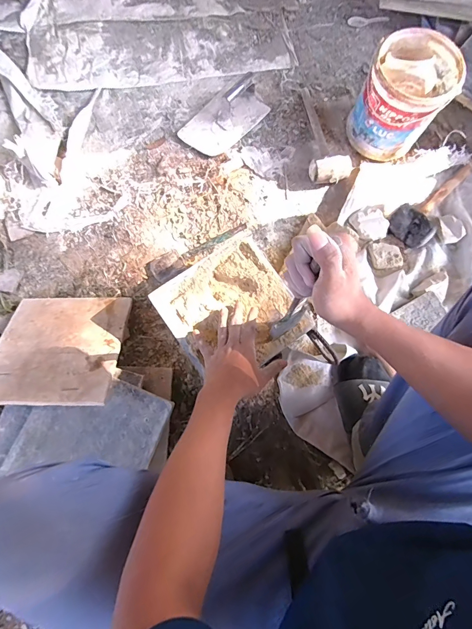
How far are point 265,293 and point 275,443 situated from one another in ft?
1.050

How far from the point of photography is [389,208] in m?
0.837

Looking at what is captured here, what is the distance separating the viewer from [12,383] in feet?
2.014

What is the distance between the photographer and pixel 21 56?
909 mm

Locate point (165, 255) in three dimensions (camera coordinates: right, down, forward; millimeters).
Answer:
(-165, -139, 783)

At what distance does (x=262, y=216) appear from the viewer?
2.678ft

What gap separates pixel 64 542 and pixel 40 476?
0.232 feet

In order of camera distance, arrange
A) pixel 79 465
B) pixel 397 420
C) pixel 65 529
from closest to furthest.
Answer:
pixel 65 529 → pixel 79 465 → pixel 397 420

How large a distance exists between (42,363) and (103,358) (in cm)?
11.4

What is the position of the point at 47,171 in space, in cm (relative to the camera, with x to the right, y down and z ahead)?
(-45.3, -34.4, 80.3)

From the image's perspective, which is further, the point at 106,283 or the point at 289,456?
the point at 106,283

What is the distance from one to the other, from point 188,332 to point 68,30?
986mm

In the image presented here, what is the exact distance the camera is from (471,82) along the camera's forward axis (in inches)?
32.36

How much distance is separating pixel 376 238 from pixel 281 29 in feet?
2.203

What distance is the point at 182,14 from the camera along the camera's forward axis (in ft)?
3.216

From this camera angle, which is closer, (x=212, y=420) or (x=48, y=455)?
(x=212, y=420)

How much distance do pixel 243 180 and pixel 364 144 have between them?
0.313 meters

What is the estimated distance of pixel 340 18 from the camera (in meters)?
0.941

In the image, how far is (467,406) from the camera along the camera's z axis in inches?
13.01

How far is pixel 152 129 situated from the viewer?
0.868 m

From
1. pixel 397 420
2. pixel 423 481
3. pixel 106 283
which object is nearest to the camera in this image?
pixel 423 481

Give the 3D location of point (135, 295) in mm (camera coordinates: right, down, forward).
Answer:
(-230, -44, 764)

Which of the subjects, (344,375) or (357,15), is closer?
(344,375)
